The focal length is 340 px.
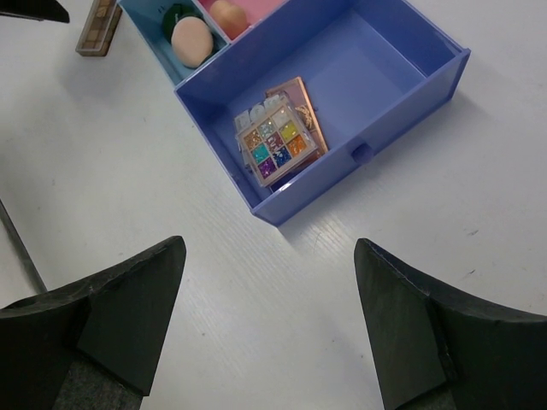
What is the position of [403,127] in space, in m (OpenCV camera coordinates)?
(0.120, -0.073, 0.327)

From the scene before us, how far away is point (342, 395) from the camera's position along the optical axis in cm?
30.0

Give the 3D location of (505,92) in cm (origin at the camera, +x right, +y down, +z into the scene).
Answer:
(21.9, -10.7, 32.3)

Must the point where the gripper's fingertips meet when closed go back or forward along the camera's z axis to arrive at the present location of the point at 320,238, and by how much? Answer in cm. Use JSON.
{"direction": "forward", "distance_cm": 19.1}

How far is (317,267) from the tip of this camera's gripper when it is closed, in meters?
0.195

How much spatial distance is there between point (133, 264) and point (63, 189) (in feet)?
1.421

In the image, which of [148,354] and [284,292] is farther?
[284,292]

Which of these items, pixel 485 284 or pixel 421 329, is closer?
pixel 421 329

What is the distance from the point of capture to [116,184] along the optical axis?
432mm

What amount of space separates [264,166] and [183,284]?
0.160 meters

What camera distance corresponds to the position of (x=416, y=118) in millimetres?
327

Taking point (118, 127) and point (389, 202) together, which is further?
point (118, 127)

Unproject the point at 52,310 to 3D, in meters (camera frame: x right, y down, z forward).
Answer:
(-0.047, 0.022, 0.069)

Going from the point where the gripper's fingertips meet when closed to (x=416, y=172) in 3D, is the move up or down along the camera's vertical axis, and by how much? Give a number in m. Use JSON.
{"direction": "up", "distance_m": 0.049}

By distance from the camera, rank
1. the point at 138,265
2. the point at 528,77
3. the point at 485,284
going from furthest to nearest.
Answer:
the point at 528,77 → the point at 485,284 → the point at 138,265

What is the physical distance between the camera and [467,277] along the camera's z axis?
0.969 ft

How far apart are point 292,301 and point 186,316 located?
0.392 feet

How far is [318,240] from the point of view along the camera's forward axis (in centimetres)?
34.1

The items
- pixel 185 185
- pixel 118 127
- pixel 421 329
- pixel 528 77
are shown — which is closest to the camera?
pixel 421 329

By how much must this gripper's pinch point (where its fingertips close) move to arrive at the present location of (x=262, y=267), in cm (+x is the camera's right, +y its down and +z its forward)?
(-1.3, 4.9, 20.1)

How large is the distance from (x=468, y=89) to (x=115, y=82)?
17.86 inches

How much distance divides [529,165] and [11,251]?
0.619 meters

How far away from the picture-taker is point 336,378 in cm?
30.5

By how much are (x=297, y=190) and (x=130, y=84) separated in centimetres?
32.1

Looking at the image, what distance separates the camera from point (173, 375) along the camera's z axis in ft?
1.146

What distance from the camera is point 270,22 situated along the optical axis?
34.4 centimetres

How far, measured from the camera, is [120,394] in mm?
93
